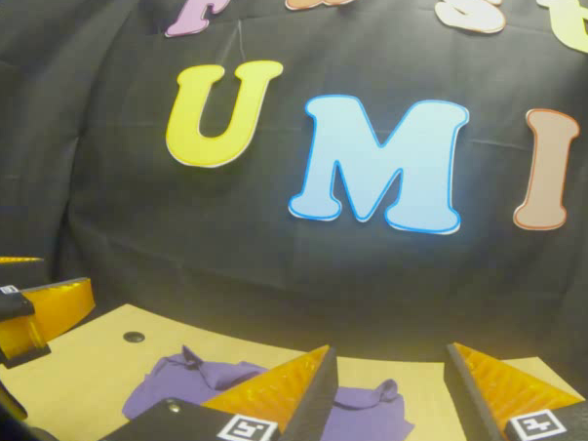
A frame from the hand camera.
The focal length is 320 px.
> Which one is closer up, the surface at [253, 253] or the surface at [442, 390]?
the surface at [442, 390]
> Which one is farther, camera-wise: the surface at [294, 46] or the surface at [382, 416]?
the surface at [294, 46]
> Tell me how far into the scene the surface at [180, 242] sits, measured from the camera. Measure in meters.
about 0.742 meters
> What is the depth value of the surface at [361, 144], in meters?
about 0.606 meters
